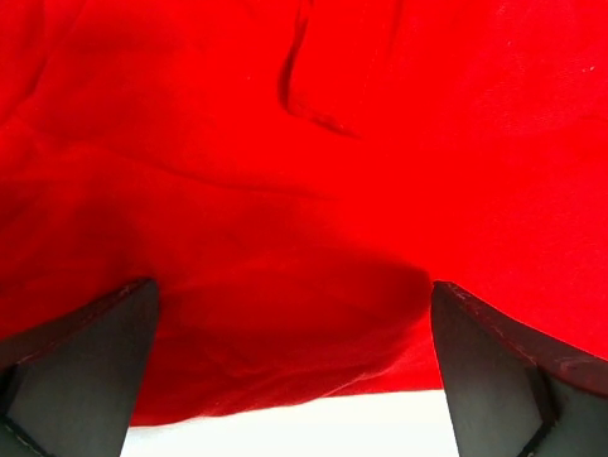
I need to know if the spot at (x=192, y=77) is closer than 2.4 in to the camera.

no

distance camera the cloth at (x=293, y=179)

5.8 in

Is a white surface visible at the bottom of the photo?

Yes, a white surface shows at the bottom.

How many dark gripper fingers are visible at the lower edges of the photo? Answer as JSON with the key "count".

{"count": 2}

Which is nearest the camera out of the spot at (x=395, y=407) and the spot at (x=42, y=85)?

the spot at (x=42, y=85)

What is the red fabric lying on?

A white surface

